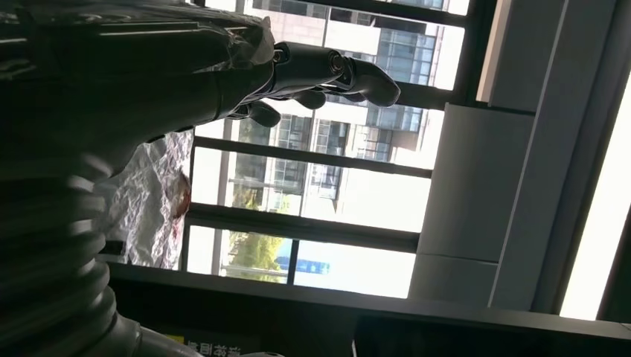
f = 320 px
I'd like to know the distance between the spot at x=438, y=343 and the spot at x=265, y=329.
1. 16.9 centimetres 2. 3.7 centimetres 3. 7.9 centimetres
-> 1. 16.9 centimetres
